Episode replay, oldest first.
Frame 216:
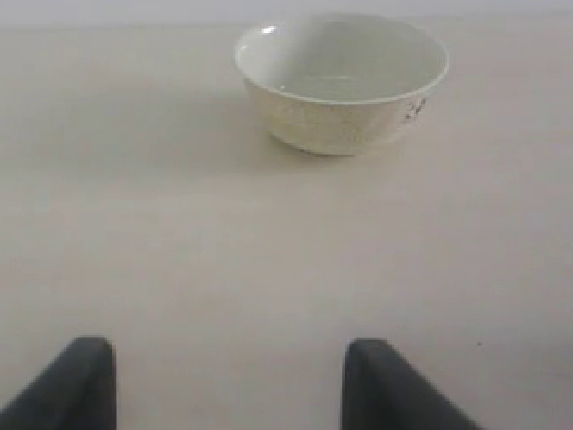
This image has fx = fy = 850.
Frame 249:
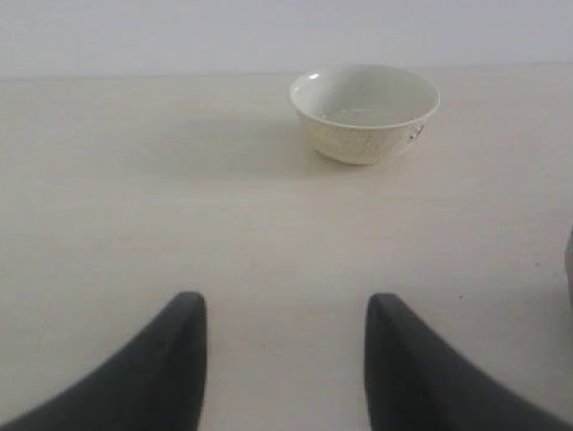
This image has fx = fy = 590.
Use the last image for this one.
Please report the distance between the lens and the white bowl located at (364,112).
0.561 m

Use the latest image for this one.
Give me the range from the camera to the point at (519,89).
0.625 m

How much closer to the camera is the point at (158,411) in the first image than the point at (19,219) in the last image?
0.109 m

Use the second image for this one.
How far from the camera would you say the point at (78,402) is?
0.075 m

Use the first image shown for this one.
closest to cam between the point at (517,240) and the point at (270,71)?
the point at (517,240)

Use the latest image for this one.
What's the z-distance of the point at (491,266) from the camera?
0.401 m

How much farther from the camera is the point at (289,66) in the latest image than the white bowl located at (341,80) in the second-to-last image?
0.106 m

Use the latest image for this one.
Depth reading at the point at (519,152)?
0.519 m

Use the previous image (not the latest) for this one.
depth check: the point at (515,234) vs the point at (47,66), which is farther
the point at (47,66)

